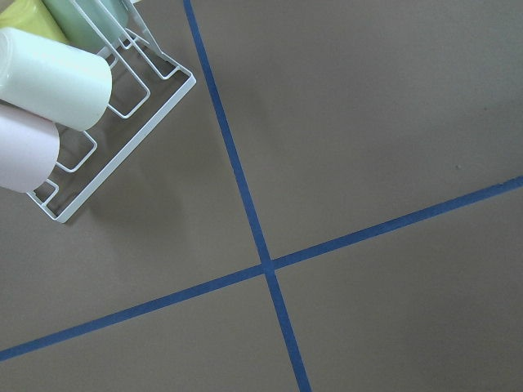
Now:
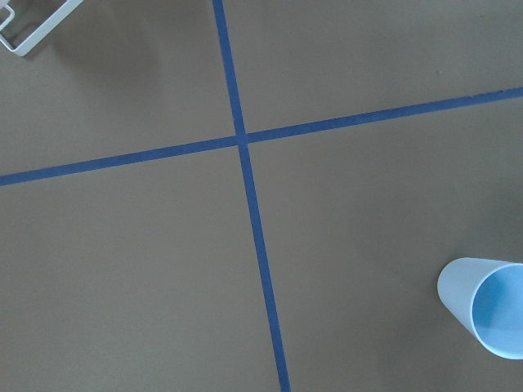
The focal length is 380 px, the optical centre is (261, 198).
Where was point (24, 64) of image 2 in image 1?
[65, 229]
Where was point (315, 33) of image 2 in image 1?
[323, 155]
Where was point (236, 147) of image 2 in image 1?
[263, 275]
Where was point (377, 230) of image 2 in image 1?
[440, 349]
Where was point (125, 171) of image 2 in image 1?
[154, 318]
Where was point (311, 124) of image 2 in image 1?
[337, 240]
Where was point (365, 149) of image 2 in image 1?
[401, 256]
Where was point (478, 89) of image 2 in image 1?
[507, 175]
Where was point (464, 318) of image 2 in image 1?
out of view
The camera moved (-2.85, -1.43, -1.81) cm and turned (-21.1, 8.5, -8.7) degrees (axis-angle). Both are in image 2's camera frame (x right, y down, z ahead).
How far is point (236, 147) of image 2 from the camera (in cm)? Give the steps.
Match in image 1: (263, 275)
Lens distortion: small
With the camera's turn undone = (263, 275) rotated by (21.1, -8.5, 8.7) degrees = (205, 129)
Parallax in x = 205 - 236 = -31 px
Pixels from centre = 205 - 261 = -56 px
Depth = (focal length * move right - pixels from centre * move ahead) / parallax = (380 * (-2.85) - (-56) * (-1.81)) / (-31) = (-1083 - 101.36) / (-31) = -1184.36 / (-31) = 38.2 cm
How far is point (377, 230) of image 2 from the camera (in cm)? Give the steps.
Match in image 1: (440, 349)
Lens distortion: small
With the camera's turn undone = (440, 349) rotated by (21.1, -8.5, 8.7) degrees = (353, 216)
Parallax in x = 353 - 377 = -24 px
Pixels from centre = 353 - 261 = 92 px
Depth = (focal length * move right - pixels from centre * move ahead) / parallax = (380 * (-2.85) - 92 * (-1.81)) / (-24) = (-1083 - (-166.52)) / (-24) = -916.48 / (-24) = 38.2 cm
